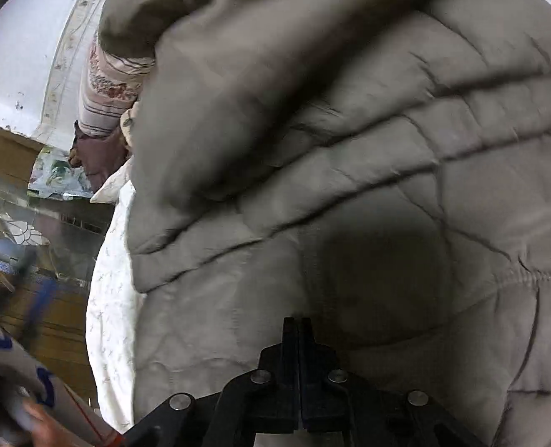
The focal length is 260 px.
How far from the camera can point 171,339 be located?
19.2 cm

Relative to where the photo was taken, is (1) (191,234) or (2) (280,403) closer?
(2) (280,403)

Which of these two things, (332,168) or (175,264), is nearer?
(332,168)

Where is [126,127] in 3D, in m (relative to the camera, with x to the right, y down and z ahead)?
(-0.379, -0.254, 0.539)

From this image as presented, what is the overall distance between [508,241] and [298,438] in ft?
0.456

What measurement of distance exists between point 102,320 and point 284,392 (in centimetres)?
65.7

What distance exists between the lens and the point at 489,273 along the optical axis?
7.7 centimetres

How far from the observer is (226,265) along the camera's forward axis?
17.7 centimetres

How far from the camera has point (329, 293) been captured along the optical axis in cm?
12.6

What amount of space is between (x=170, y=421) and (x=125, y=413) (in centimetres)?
45.0

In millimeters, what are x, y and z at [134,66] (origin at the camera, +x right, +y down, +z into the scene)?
(-321, -369, 437)

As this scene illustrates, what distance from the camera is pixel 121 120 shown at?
0.537 meters

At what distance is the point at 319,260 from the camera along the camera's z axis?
0.448 feet

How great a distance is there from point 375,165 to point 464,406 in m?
0.116

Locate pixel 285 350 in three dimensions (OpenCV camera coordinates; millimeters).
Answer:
(3, 48, 89)

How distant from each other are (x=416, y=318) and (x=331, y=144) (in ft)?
0.308

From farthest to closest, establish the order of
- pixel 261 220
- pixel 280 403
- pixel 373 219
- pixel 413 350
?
pixel 261 220 → pixel 373 219 → pixel 413 350 → pixel 280 403

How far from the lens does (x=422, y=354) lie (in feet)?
0.277

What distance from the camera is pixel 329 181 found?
125 millimetres

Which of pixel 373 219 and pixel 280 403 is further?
pixel 373 219

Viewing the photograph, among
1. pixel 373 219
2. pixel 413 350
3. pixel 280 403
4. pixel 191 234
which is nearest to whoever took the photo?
pixel 280 403

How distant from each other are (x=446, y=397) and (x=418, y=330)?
0.034 metres

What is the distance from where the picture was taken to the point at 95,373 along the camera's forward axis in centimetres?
40.0
